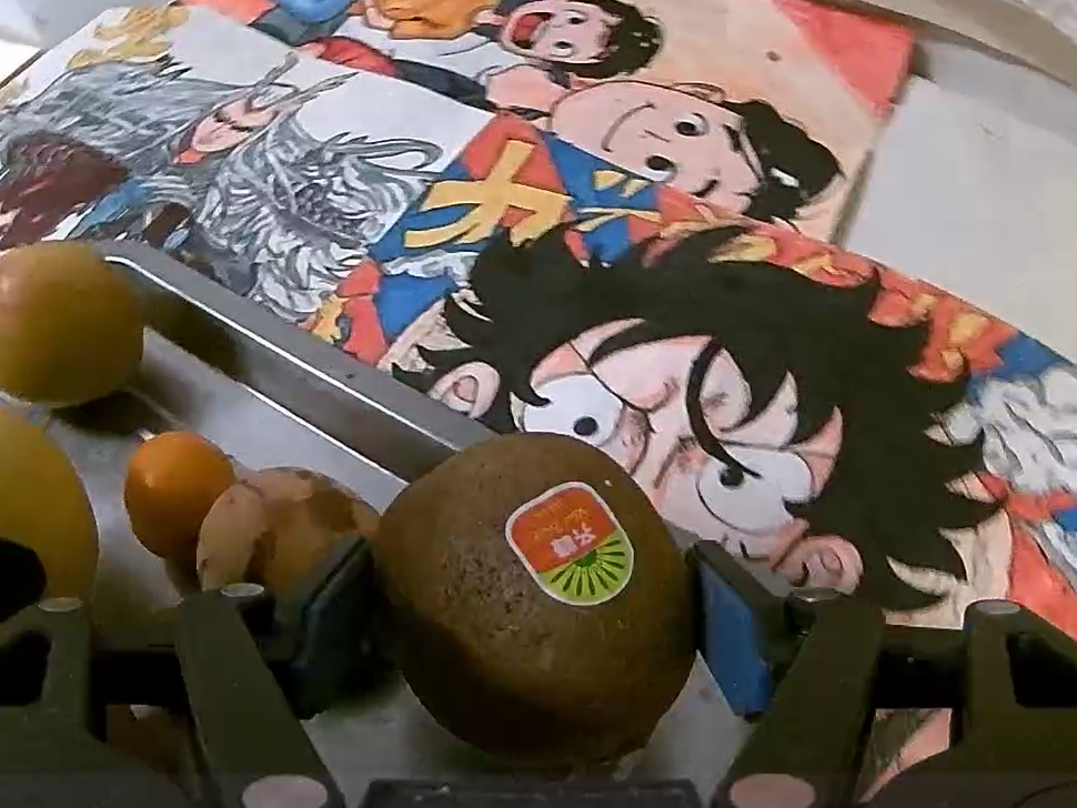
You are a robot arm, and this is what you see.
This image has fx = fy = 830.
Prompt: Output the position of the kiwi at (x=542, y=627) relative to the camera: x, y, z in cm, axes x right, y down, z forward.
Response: (0.2, 3.9, 11.6)

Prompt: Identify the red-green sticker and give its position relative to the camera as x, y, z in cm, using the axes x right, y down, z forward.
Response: (0.5, 2.7, 12.3)

